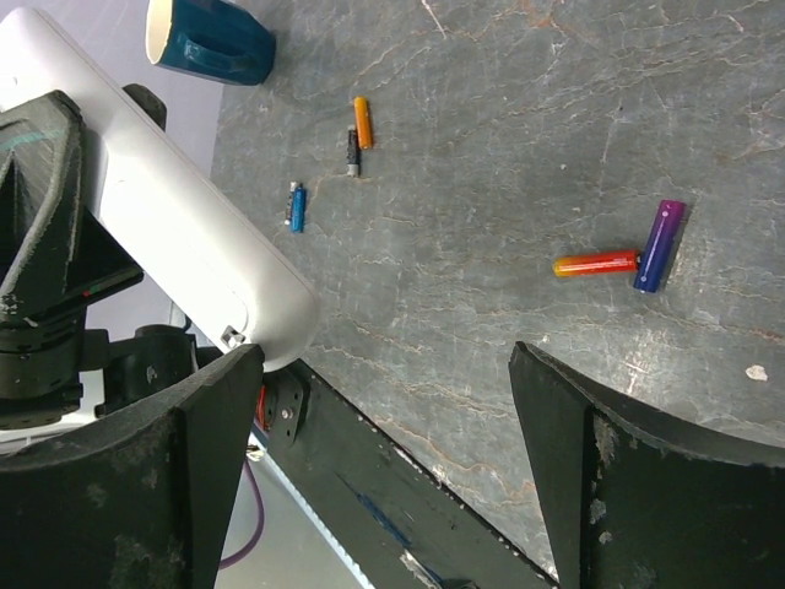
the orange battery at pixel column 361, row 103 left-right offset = 1.8 cm to the left
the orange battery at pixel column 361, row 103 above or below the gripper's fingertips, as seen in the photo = above
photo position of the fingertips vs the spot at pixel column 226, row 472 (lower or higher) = higher
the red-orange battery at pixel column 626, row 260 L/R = right
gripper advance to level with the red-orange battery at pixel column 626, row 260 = 7.6 cm
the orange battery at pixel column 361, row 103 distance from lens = 39.0 cm
